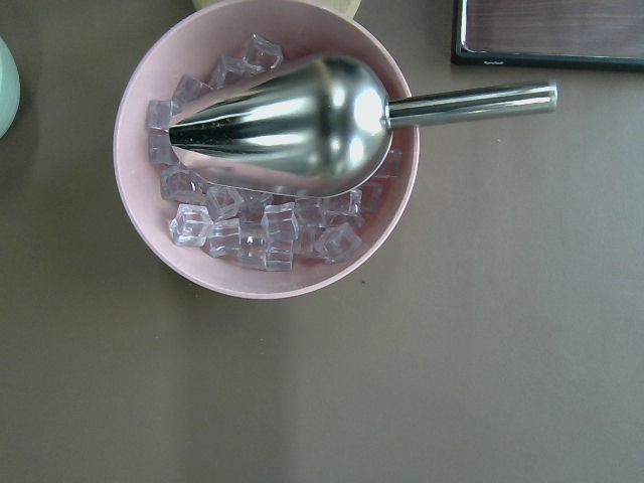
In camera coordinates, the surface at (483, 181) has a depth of 15.4 inches.
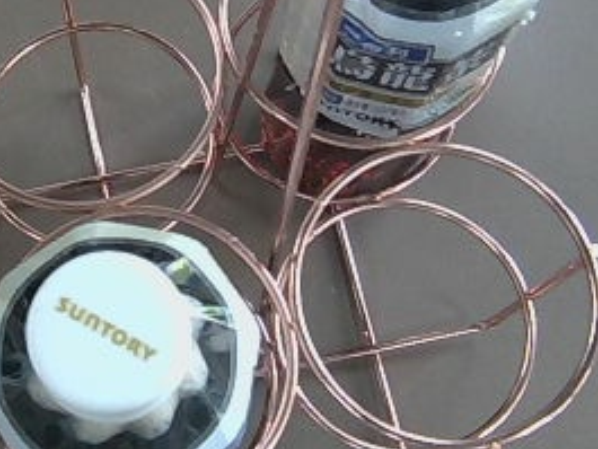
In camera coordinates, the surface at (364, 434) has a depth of 16.6 inches.
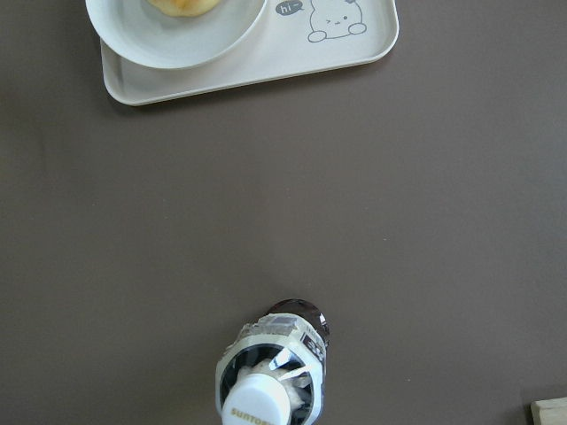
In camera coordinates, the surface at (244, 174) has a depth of 16.4 inches.
